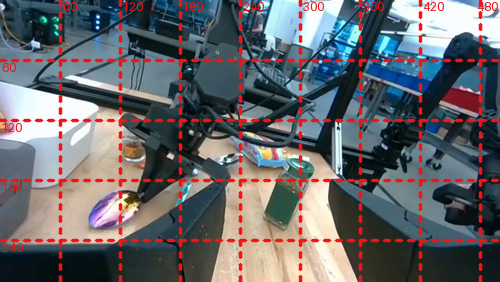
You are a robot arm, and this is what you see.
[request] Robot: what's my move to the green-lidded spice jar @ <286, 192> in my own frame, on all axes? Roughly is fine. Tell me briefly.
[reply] Approximately 2 inches to the right, 6 inches down and 9 inches forward.
